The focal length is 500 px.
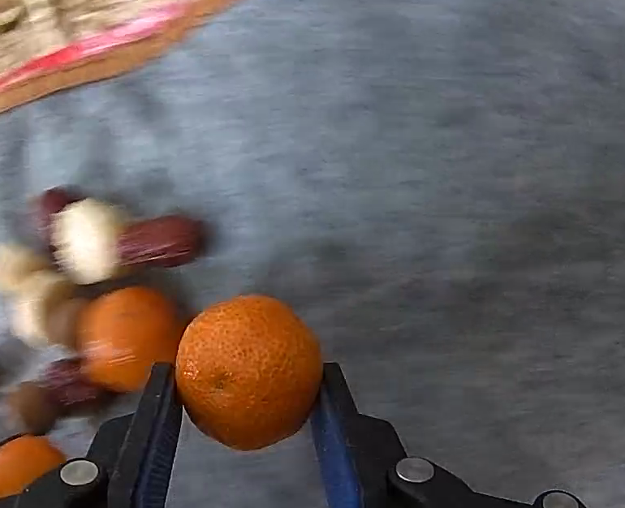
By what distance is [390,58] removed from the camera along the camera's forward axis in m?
0.15

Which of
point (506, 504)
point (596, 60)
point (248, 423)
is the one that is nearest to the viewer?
point (506, 504)

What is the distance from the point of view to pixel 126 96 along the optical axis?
0.18 meters

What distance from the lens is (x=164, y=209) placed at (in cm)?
17.4

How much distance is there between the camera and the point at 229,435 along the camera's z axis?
0.10 meters

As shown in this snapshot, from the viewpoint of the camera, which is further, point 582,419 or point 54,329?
point 54,329

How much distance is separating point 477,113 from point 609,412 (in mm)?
94

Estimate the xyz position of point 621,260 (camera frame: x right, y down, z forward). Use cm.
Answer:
(8.8, 0.2, 12.2)

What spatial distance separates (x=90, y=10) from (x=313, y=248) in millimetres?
171

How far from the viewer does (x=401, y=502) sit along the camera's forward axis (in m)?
0.08

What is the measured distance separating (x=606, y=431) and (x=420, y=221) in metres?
0.08

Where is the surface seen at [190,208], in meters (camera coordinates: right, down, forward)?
(-0.042, -0.016, 0.168)

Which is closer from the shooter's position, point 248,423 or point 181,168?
point 248,423

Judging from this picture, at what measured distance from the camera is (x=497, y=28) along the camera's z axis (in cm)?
13.6

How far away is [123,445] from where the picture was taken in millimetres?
85

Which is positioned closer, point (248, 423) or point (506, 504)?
point (506, 504)

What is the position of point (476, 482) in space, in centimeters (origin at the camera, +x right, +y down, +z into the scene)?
(4.7, 6.3, 12.4)

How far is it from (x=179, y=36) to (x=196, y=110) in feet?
0.13

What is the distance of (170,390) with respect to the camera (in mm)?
106

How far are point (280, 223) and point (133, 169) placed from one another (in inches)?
2.58

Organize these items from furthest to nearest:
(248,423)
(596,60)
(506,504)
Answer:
(596,60) > (248,423) > (506,504)

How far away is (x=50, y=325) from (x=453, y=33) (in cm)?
17.5

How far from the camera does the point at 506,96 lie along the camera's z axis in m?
0.14
